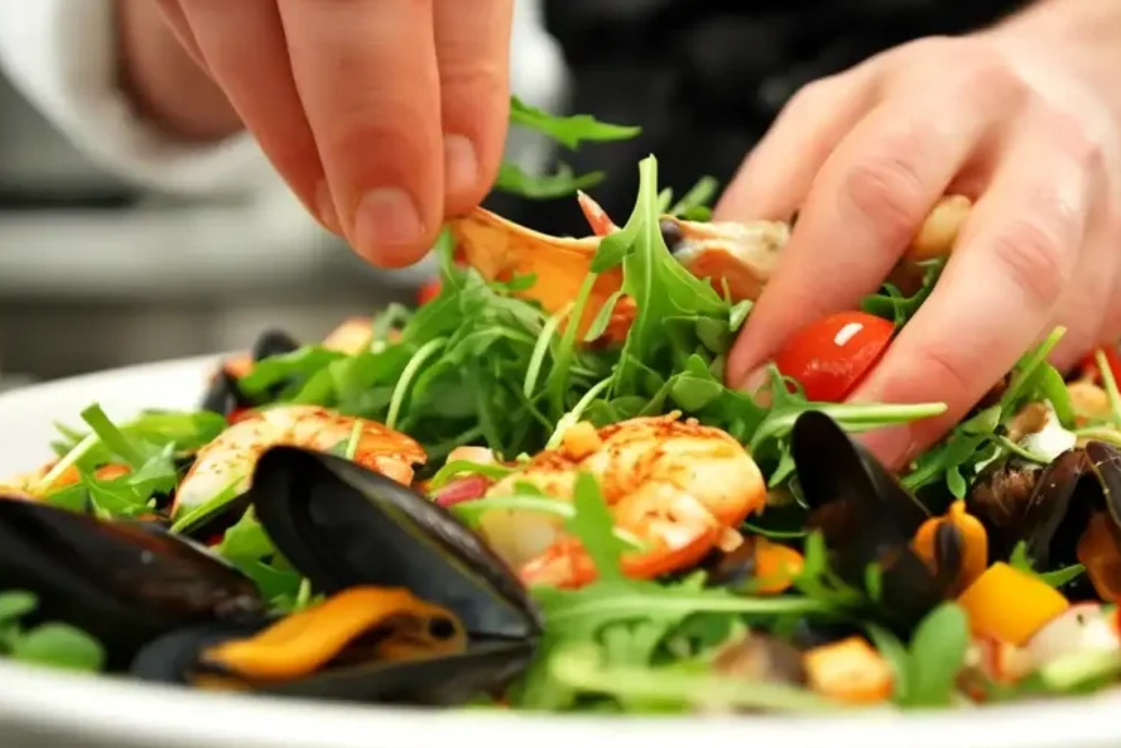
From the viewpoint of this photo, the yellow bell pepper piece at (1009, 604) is 37 centimetres away.
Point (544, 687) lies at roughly 35 centimetres from the camera.
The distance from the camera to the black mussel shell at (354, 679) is 34 centimetres.
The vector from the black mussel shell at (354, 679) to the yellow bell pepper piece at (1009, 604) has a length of 11 centimetres.
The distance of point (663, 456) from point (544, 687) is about 7 centimetres.
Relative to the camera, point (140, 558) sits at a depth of 36 centimetres.
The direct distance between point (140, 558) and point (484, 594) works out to 6 centimetres.
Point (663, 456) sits 40 centimetres from the camera.
